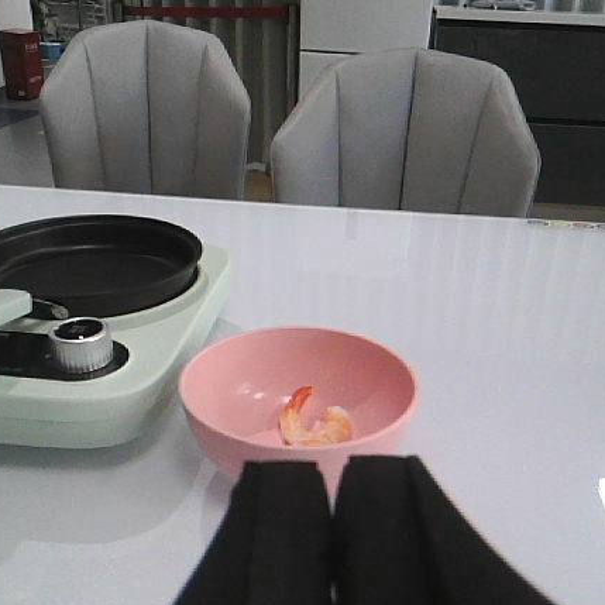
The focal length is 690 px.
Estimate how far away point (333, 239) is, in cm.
78.2
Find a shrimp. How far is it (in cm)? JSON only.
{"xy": [330, 429], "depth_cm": 41.4}
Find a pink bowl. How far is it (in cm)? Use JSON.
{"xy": [237, 387], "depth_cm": 42.3}
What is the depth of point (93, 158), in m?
1.698
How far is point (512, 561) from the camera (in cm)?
35.1
